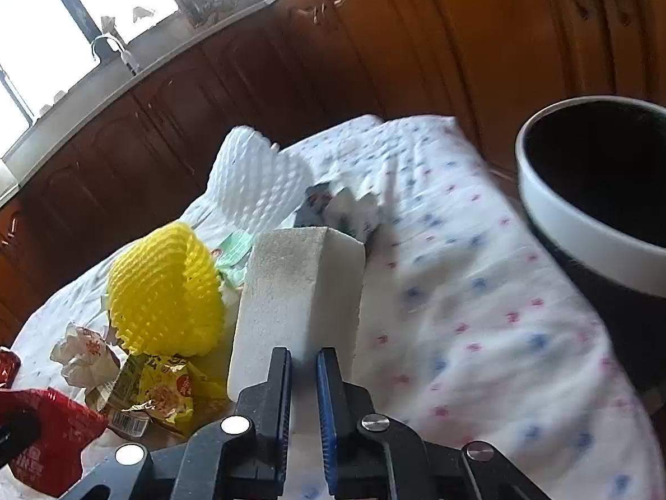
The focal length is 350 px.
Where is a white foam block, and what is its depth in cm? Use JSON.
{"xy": [299, 304], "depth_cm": 13.1}
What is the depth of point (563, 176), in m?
0.231
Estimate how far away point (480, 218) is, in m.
0.200
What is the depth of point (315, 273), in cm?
13.1
